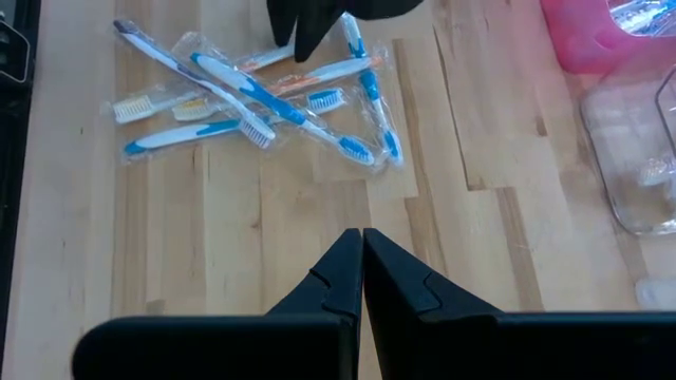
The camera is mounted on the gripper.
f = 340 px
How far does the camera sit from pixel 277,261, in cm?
27.0 cm
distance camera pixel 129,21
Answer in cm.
31.2 cm
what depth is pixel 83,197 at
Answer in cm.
27.1 cm
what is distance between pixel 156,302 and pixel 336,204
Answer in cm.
15.5 cm
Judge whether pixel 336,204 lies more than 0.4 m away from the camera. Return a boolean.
False
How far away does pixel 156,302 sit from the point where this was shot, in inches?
10.1 in
